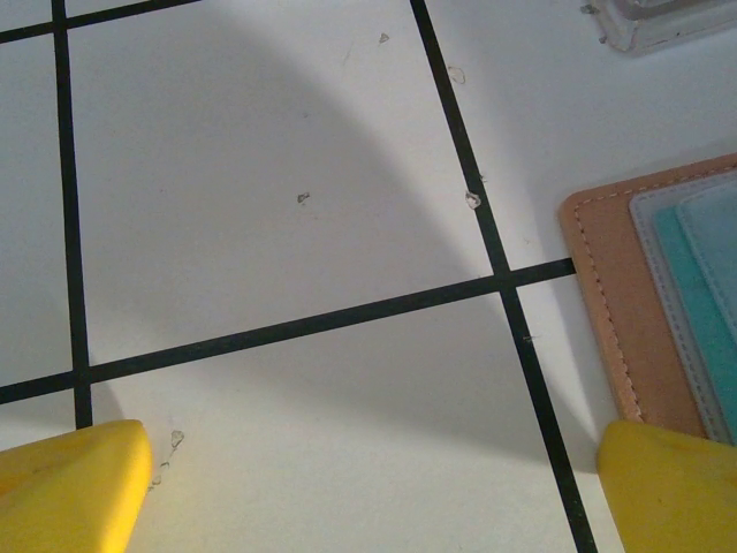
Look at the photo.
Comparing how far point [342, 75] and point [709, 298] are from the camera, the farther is point [342, 75].
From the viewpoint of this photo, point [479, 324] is 103 millimeters away.
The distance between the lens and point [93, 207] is 114 millimeters.
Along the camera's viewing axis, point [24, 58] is 126 millimeters out.
